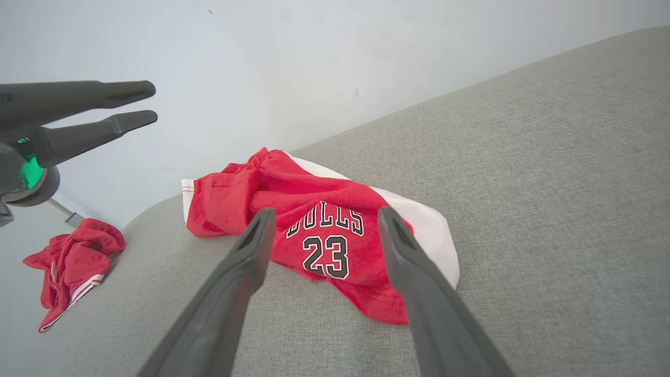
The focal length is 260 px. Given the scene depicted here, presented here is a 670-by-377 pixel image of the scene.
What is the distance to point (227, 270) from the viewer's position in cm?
7.5

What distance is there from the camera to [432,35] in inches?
17.23

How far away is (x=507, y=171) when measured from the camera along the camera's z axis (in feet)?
0.68

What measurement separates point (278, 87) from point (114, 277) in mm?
439

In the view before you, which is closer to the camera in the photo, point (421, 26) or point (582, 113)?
point (582, 113)

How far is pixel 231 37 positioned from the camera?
1.569 ft

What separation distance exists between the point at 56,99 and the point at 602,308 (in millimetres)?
314

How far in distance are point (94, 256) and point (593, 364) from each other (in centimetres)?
59.1

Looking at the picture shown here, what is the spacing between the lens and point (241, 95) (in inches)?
21.67

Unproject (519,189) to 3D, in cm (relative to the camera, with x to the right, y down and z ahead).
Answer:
(14.2, 0.2, 19.2)

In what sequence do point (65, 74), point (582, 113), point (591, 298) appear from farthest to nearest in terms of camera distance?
point (65, 74) → point (582, 113) → point (591, 298)

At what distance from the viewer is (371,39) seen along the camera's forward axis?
45.2 centimetres

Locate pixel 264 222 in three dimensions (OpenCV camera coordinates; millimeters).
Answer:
(-25, 13, 95)

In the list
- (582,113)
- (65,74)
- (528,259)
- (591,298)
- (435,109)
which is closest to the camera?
(591,298)

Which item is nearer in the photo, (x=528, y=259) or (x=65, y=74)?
(x=528, y=259)

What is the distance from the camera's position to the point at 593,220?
6.09 inches

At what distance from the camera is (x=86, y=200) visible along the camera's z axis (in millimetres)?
871

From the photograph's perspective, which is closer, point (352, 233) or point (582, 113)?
point (352, 233)

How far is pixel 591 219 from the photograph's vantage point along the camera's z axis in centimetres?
15.6

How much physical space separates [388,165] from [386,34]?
29.5 centimetres

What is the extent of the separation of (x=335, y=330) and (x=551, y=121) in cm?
25.9

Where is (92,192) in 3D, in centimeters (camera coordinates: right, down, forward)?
(-81.5, 1.8, 84.0)
